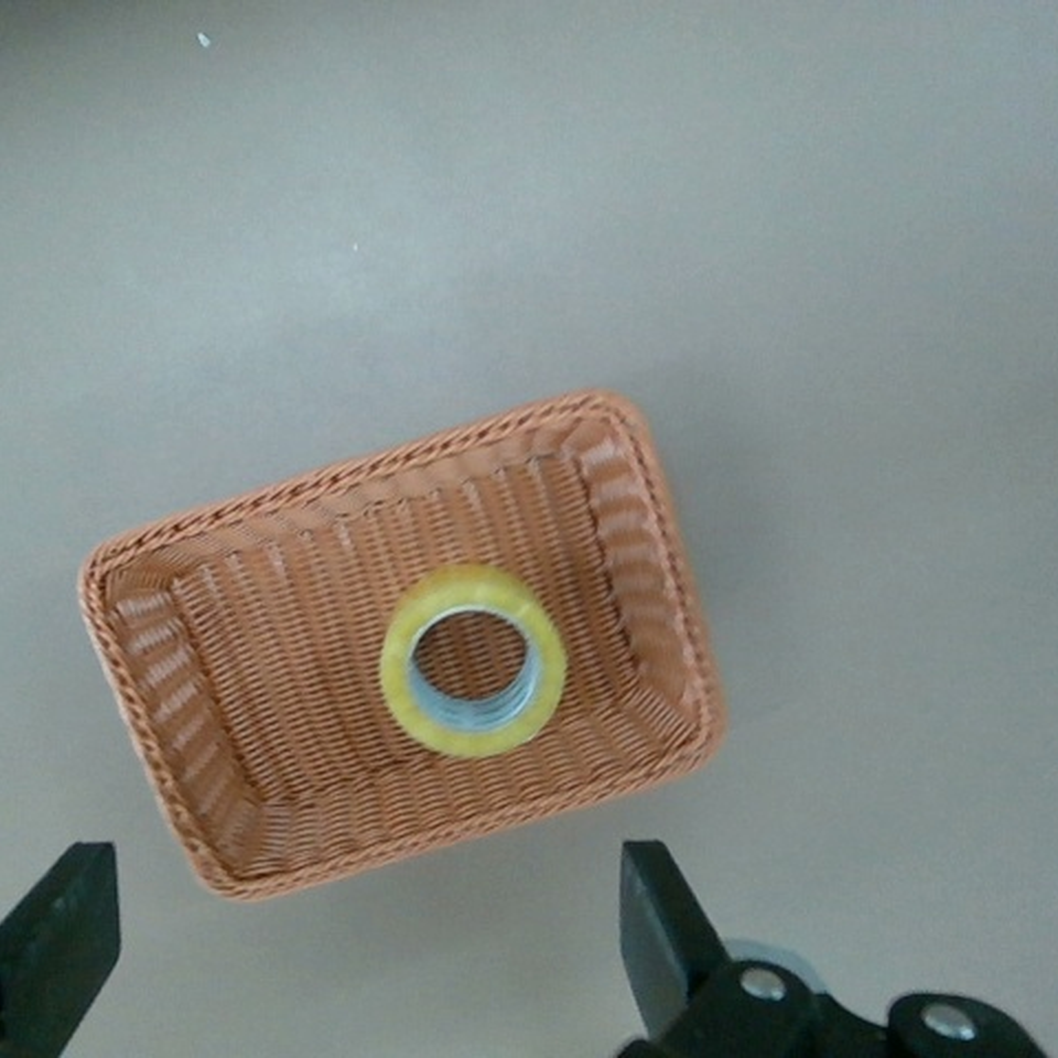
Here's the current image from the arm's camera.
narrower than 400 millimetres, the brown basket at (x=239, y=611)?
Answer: Yep.
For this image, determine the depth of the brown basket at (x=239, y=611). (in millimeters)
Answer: 554
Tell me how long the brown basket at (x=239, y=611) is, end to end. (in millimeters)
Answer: 343
